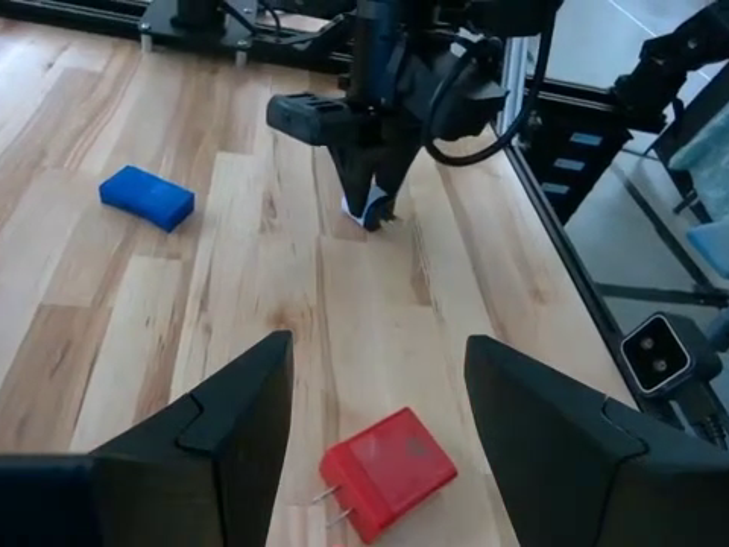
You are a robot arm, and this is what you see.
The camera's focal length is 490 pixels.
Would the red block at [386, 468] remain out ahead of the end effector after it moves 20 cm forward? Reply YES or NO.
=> NO.
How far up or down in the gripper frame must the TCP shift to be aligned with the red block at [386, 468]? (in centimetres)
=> 11.8 cm down.
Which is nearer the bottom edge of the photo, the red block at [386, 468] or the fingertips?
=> The red block at [386, 468].
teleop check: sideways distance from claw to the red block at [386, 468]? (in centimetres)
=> 1.5 cm to the right.
